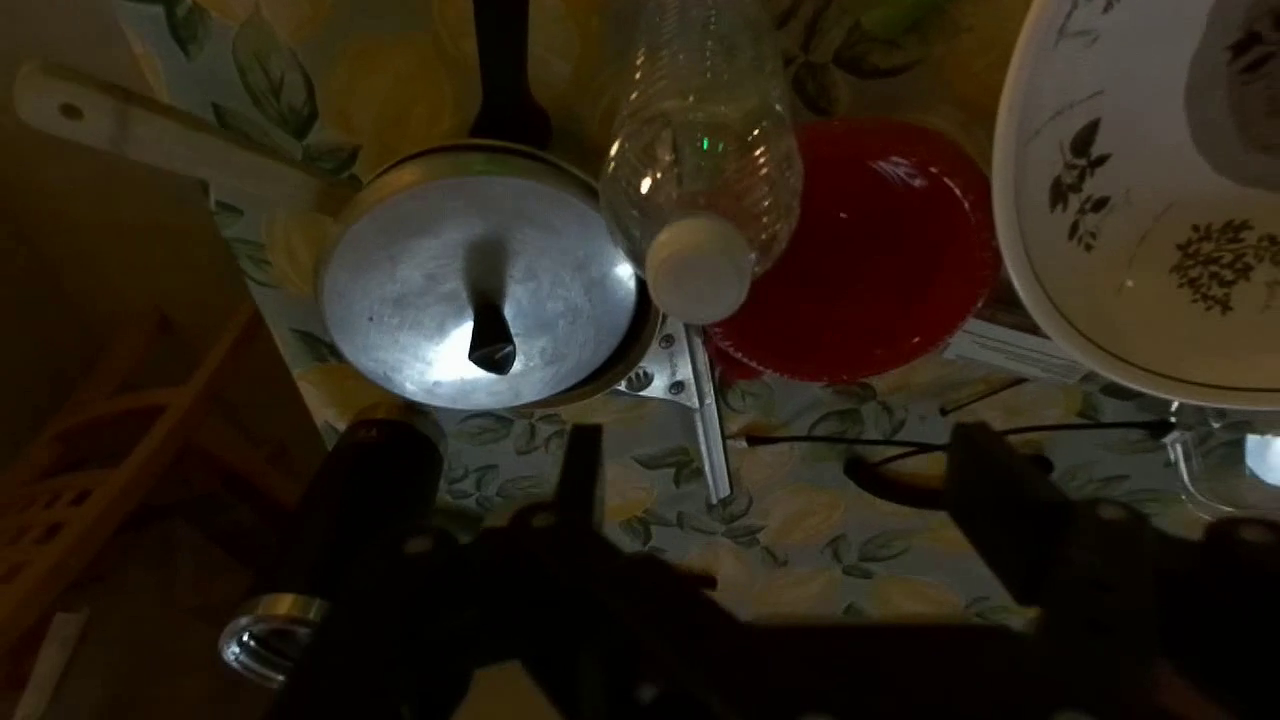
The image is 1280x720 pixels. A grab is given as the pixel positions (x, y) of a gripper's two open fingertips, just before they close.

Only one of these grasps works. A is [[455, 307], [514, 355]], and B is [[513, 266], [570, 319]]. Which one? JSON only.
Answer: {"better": "A", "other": "misses"}

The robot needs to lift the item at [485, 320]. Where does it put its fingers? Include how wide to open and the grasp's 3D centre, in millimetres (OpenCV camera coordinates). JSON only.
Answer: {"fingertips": [[449, 325], [538, 328]], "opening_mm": 41, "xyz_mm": [-71, -18, 348]}

